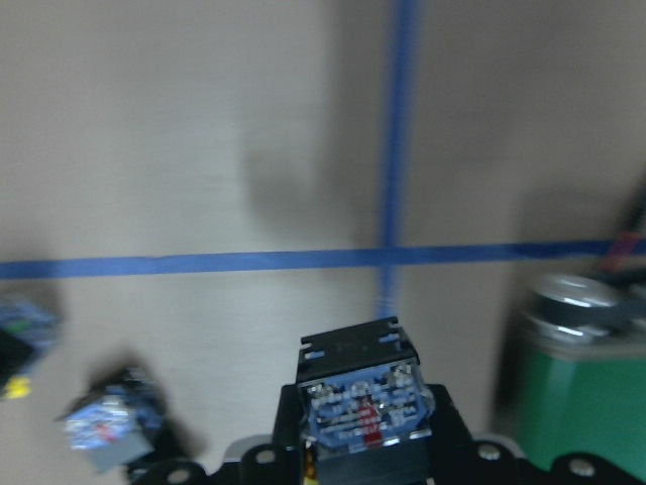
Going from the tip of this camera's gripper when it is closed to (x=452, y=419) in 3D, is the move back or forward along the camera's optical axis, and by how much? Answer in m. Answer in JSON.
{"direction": "back", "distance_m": 0.035}

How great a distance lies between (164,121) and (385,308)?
0.148 meters

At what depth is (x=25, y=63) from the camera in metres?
0.210

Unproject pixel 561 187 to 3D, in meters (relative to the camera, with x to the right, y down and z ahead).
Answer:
(0.120, -0.029, 0.239)

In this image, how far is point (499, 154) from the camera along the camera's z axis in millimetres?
232

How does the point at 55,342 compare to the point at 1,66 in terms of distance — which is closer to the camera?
the point at 1,66

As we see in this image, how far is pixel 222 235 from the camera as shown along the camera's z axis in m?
0.240

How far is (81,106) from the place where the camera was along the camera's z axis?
0.217 meters

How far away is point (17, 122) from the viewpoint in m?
0.218

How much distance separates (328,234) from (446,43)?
4.17 inches

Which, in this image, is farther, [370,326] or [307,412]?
[370,326]

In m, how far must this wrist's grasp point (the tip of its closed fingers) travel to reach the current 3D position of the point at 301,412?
0.035

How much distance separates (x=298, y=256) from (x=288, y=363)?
0.065m

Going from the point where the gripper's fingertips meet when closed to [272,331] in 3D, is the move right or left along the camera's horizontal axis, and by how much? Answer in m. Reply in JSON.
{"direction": "left", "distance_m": 0.042}

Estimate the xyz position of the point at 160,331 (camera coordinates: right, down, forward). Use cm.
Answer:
(-9.0, 4.8, 25.6)

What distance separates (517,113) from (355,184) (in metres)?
0.085

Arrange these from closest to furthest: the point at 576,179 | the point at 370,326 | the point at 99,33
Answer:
1. the point at 370,326
2. the point at 99,33
3. the point at 576,179

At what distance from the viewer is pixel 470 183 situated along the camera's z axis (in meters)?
0.236

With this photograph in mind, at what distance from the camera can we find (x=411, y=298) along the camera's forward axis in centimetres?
25.6

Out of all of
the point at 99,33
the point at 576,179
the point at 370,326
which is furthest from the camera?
the point at 576,179

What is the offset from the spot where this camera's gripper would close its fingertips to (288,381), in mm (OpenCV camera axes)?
(-34, 21, 109)

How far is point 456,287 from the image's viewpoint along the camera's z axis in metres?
0.254

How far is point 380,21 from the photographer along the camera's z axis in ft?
0.689

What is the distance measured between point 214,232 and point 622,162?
209 millimetres

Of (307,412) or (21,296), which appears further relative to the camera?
(21,296)

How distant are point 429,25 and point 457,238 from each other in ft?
0.342

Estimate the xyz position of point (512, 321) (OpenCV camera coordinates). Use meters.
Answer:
(0.104, 0.043, 0.262)
